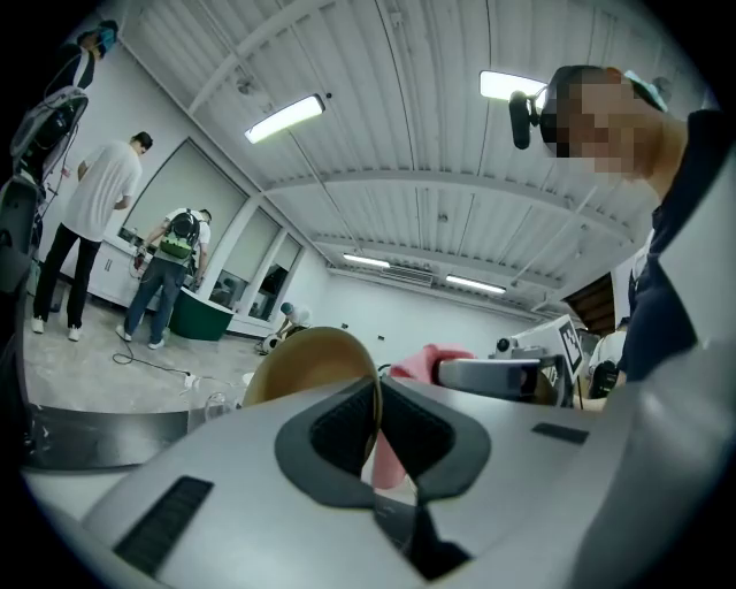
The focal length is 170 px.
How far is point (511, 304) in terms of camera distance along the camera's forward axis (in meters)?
3.686

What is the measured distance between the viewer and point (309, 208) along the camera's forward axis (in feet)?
10.653

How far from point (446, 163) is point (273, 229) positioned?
11.807 ft

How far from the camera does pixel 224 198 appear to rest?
7.655 feet

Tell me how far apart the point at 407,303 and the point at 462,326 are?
1.581 m

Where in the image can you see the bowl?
(307, 365)

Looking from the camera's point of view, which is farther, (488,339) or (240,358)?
(488,339)

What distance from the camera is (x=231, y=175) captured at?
87.87 inches

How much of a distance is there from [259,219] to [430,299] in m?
4.563

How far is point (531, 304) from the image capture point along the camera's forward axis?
3.349m

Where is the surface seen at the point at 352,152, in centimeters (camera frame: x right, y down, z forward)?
(-21.9, -174.2, 179.8)

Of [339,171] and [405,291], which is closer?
[339,171]

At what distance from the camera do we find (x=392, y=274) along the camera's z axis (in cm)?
447.7

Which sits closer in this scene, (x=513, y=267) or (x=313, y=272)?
(x=513, y=267)

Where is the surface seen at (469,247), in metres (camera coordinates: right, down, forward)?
(1.775, -0.809, 2.805)

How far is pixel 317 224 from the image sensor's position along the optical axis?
3800 mm

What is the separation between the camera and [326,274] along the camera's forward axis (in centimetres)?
528.8

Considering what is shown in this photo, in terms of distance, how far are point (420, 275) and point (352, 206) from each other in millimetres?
2313
